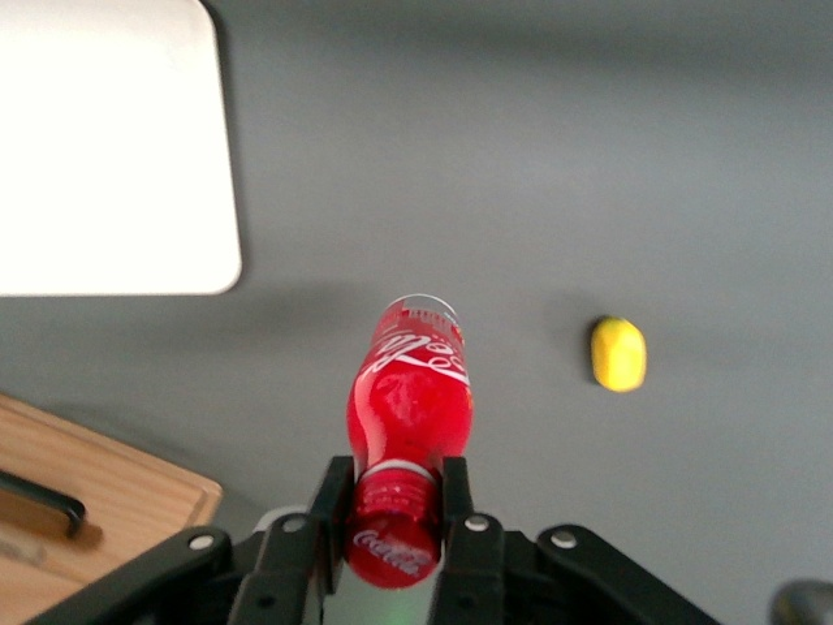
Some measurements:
> Compared with panning right, does panning the camera left carry less or more chance of the tray at (117, 158) blocking the middle of the view?
More
> Sorting objects by depth in ascending order, with depth measured from the camera, which comes first, the small yellow lemon-like fruit at (617, 353) or the bottle at (410, 391)?
The bottle
> Moving straight from the camera at a steady speed, which of the small yellow lemon-like fruit at (617, 353) or the bottle at (410, 391) would be reached later?
The small yellow lemon-like fruit
> If the photo were rotated 90 degrees clockwise, would the bottle at (410, 391) appear below or above the small yellow lemon-like fruit at (617, 353)?
Above
